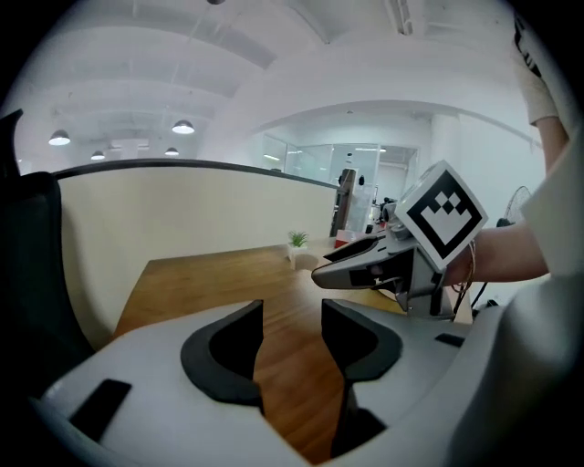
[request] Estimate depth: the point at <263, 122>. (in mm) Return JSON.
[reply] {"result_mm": 2242}
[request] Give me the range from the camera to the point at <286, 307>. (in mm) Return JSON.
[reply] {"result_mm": 240}
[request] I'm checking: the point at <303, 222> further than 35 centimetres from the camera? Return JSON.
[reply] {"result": true}
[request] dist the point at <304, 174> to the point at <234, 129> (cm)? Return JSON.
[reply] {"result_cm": 235.6}
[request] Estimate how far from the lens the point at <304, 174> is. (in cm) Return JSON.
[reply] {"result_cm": 409.7}
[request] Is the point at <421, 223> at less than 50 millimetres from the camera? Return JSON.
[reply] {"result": false}
